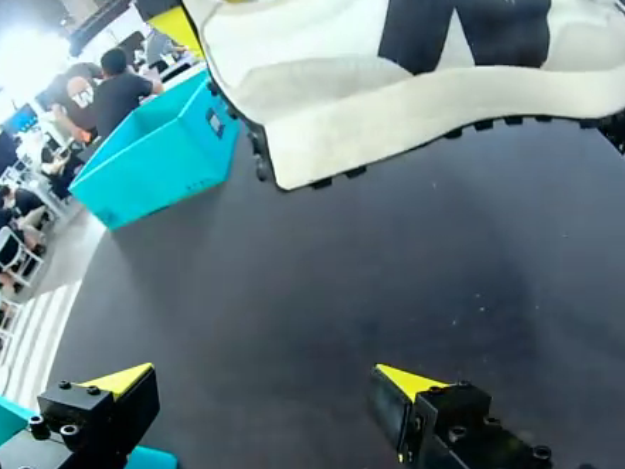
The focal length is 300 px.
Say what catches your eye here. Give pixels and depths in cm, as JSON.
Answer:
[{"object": "shoe", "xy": [424, 37], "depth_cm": 9.0}]

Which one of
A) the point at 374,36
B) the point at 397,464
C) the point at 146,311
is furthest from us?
the point at 146,311

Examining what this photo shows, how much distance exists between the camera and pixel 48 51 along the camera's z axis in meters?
3.27

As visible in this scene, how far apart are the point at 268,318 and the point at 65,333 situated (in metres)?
0.41

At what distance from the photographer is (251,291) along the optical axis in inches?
12.33

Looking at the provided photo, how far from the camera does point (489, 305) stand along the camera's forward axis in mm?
221

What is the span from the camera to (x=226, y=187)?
47.3 cm

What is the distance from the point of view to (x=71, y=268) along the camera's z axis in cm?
222.2

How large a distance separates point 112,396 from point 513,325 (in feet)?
0.88

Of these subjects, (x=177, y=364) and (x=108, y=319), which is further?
(x=108, y=319)

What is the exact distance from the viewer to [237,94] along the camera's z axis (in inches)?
4.82

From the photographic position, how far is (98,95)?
4.789 feet

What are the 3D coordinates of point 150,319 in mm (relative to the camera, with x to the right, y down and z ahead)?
(-204, 108, 332)

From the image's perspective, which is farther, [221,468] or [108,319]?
[108,319]

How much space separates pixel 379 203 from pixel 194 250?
25.3 cm

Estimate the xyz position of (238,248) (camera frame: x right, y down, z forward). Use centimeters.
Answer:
(-9.1, 1.7, 36.5)

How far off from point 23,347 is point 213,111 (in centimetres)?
307.9

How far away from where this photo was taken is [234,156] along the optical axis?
53.7 centimetres
